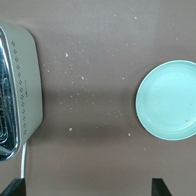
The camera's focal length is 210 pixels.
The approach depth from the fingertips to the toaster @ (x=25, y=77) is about 0.240 metres.
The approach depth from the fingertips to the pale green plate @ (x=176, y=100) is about 0.374 metres.
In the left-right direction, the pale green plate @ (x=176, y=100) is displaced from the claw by 0.193 metres right.
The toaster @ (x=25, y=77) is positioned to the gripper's left.
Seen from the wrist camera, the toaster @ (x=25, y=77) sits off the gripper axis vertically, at 0.088 metres up.
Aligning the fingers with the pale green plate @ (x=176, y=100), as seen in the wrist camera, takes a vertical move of 0.034 metres up.
